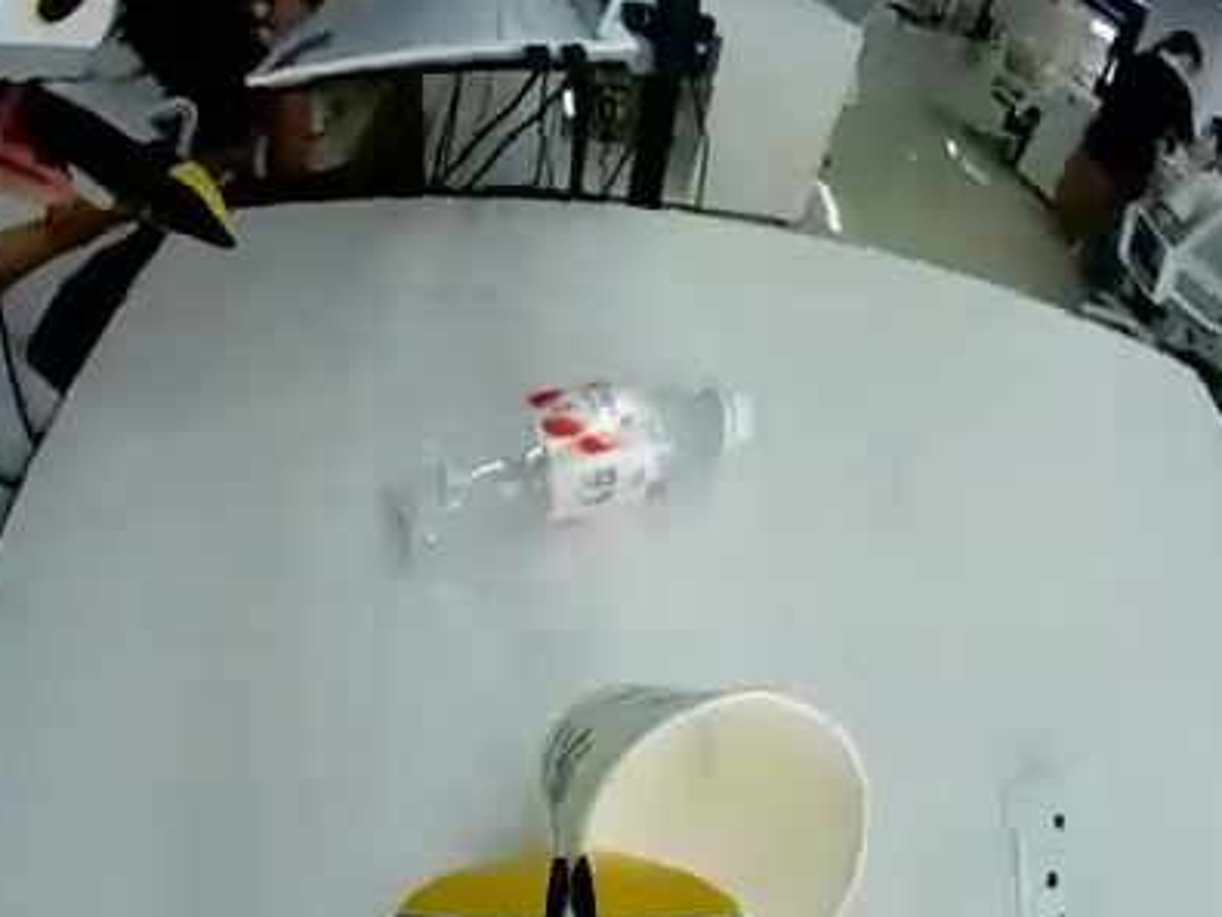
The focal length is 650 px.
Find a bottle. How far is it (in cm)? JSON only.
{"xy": [587, 449], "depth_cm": 27.0}
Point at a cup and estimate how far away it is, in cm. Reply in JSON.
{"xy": [723, 782], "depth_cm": 11.7}
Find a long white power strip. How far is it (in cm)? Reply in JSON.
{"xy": [1032, 804], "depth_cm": 25.5}
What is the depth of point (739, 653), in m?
0.29
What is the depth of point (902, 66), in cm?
326.3
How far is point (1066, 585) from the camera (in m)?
0.32
